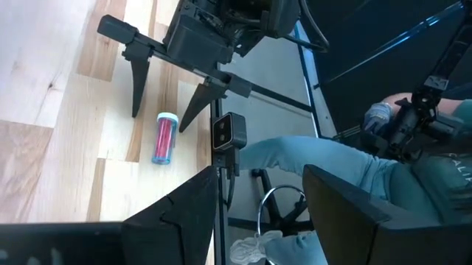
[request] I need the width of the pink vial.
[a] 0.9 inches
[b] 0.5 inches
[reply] a
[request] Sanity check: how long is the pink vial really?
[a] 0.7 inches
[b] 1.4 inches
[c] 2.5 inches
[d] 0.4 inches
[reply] c
